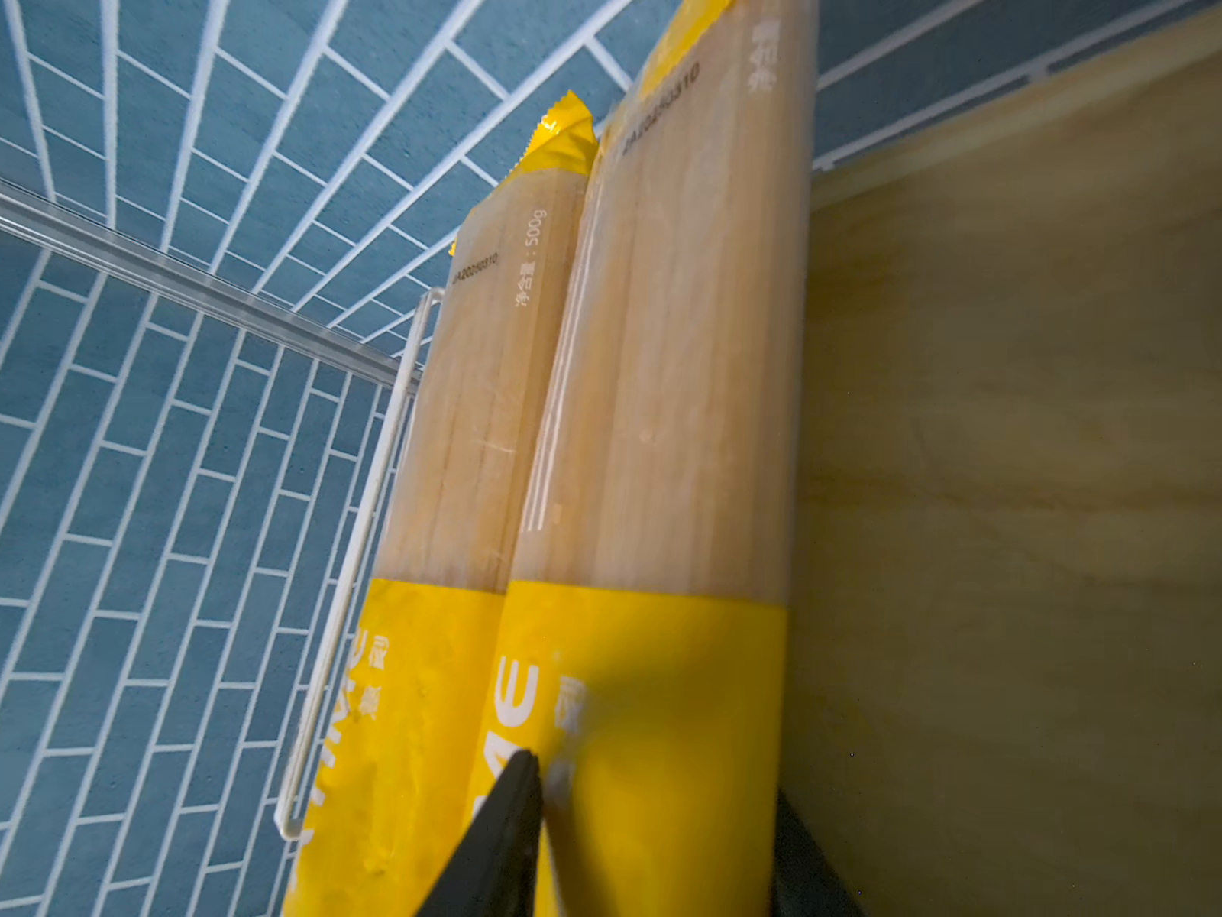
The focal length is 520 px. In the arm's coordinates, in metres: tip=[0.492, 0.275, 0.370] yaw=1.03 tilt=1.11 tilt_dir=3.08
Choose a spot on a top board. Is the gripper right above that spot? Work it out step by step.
Top board: at (1071, 476)
Where the gripper would land: (621, 775)
Offset right in the image ≈ 0.075 m
Offset up in the image ≈ 0.040 m
Image right, in the arm's axes = (cos(yaw), sin(yaw)) = (cos(1.03), sin(1.03)) = (0.515, 0.857)
Image up, in the arm's axes = (-sin(yaw), cos(yaw)) = (-0.857, 0.515)
Move = offset right · image right + offset up · image up = 0.075 · (0.515, 0.857) + 0.040 · (-0.857, 0.515) = (0.004, 0.085) m
Target = tip + move = (0.492, 0.275) + (0.004, 0.085) = (0.496, 0.360) m
Distance to move = √(0.004² + 0.085²) = 0.085 m
Lined up (within 0.02 m)? 0.085 ≥ 0.02, so no
